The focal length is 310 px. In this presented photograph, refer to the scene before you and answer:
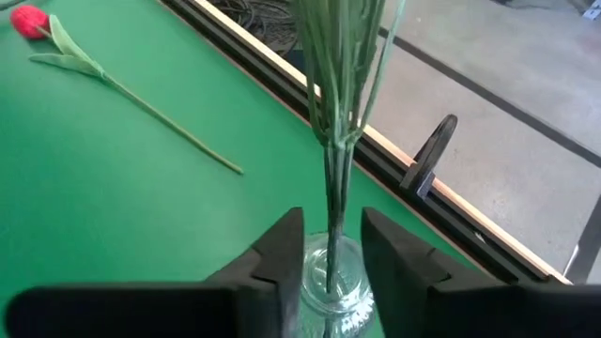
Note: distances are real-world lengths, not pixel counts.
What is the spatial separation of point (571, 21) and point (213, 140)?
8.686ft

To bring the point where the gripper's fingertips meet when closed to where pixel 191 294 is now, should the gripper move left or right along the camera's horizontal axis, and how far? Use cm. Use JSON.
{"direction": "left", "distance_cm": 2.3}

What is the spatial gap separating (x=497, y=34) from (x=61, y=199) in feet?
7.44

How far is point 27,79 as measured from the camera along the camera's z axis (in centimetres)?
31.2

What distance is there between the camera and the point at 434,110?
4.820ft

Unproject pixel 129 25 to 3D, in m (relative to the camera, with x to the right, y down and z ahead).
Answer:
(-0.213, -0.178, 0.365)

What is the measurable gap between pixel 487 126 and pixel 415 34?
70.6 centimetres

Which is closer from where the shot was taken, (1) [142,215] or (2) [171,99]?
(1) [142,215]

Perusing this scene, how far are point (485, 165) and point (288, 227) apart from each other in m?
1.48

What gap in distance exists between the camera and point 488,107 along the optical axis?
4.948ft

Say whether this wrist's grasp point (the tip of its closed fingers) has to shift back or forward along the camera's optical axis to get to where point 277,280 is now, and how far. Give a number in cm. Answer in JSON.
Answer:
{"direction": "back", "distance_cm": 4.9}

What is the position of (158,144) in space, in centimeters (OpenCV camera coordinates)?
(-13.8, -2.7, 28.6)

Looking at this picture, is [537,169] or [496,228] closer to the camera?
[496,228]

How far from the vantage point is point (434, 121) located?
1.44 meters

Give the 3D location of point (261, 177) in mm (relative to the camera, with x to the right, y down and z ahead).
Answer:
(-39, 5, 276)

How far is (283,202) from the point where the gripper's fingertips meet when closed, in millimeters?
160

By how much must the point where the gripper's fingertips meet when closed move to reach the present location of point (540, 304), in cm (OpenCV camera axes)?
(1.6, -0.3, -7.5)

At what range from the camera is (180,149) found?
0.933ft

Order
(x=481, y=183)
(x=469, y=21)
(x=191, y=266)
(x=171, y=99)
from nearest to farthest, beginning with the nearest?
(x=191, y=266) → (x=171, y=99) → (x=481, y=183) → (x=469, y=21)

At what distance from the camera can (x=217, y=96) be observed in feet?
1.05

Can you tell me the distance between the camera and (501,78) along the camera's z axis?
5.331ft

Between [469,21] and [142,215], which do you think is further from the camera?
[469,21]

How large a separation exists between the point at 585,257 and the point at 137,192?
1.54 metres

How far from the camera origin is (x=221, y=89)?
325 mm

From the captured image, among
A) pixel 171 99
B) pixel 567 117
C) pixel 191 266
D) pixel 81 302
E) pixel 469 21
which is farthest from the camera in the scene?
pixel 469 21

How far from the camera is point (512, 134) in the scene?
56.35 inches

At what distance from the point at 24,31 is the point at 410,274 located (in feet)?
1.50
